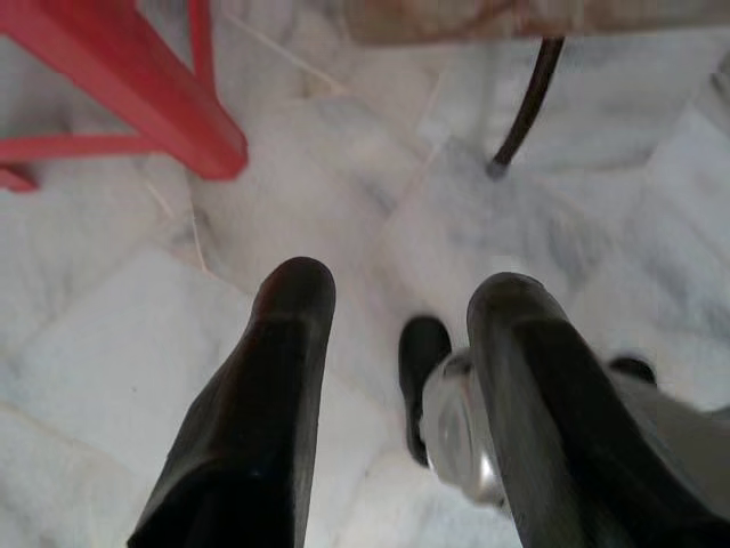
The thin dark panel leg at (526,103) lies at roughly 0.523 metres from the camera.
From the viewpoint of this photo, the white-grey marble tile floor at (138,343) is 0.624 metres away.
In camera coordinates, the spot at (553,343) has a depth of 0.072 metres.
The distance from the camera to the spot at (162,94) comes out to 0.423 metres.
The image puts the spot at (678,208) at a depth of 0.645 metres.
